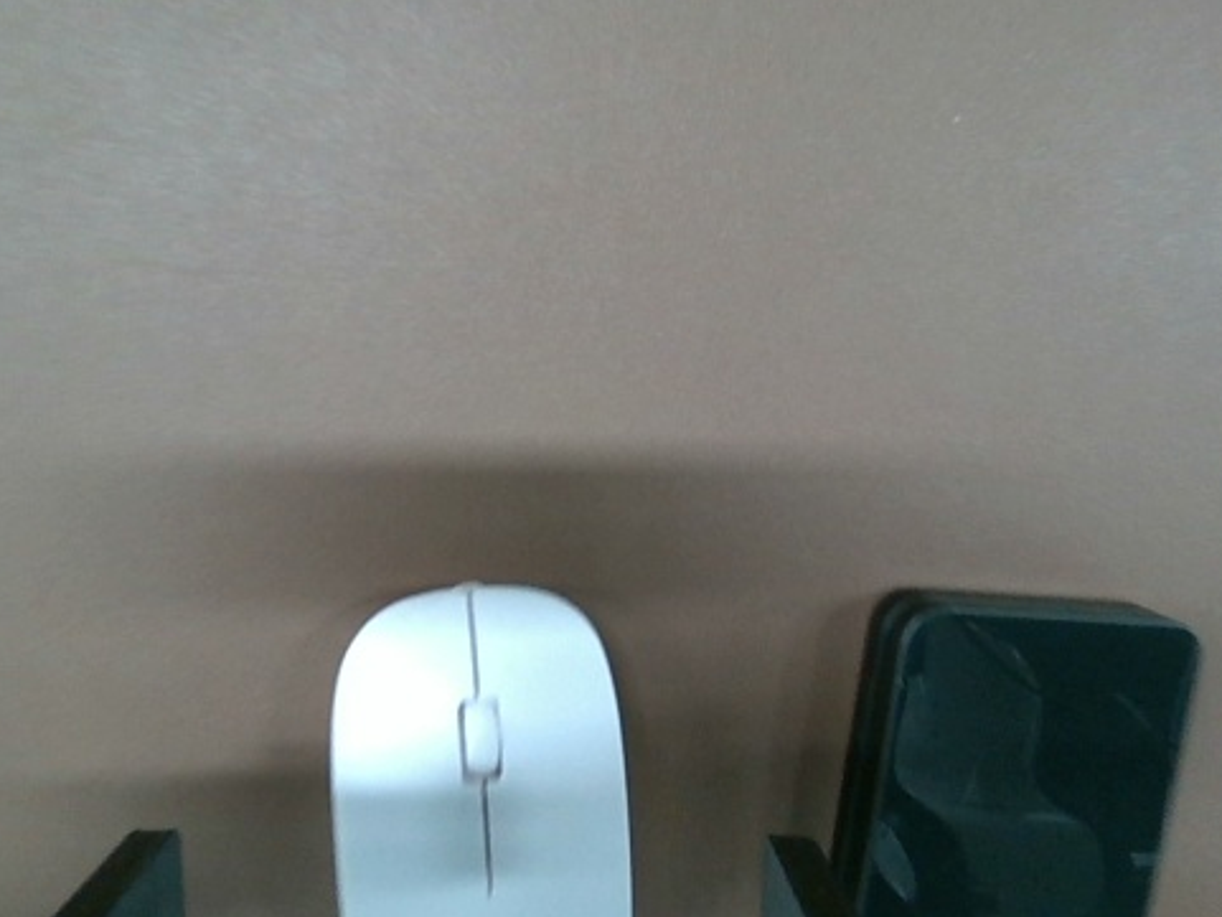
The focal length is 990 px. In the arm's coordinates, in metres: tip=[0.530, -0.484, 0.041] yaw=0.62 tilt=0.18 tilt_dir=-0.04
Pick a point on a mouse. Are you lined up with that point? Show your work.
Mouse: at (478, 826)
Where the gripper would land: (465, 796)
Error right in the image ≈ 0.002 m
Error up in the image ≈ -0.005 m
Image right, in the arm's axes = (cos(yaw), sin(yaw)) = (cos(0.62), sin(0.62)) = (0.814, 0.581)
Image up, in the arm's axes = (-sin(yaw), cos(yaw)) = (-0.581, 0.814)
Move = error right * image right + error up * image up = 0.002 * (0.814, 0.581) + (-0.005) * (-0.581, 0.814) = (0.005, -0.003) m
Target = tip + move = (0.530, -0.484) + (0.005, -0.003) = (0.535, -0.487) m
Length of the move = sqrt(0.005^2 + (-0.003)^2) = 0.006 m
Lined up (within 0.02 m)? 0.006 < 0.02, so yes
